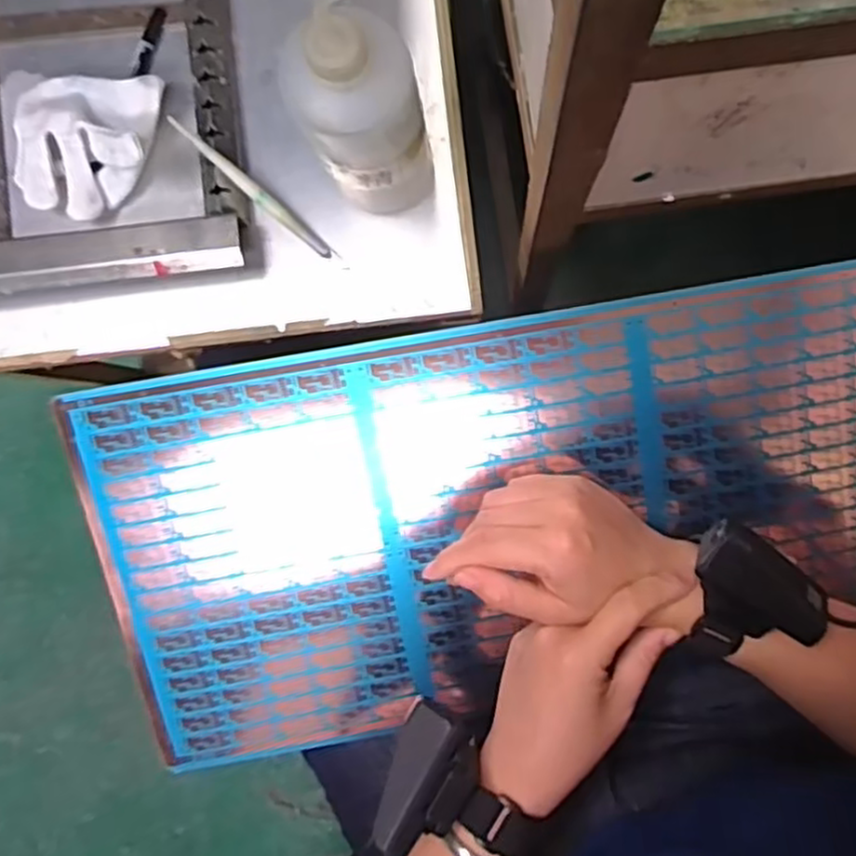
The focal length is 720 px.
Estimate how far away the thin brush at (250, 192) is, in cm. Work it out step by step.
Edges: (171, 126), (342, 263)
True size across the line of sight ≈ 15.2 cm
Apparent size = √((342 − 171)² + (263 − 126)²) = 219 px
Distance = focal length × true size / apparent size = 720 × 15.2 / 219 = 50.0 cm
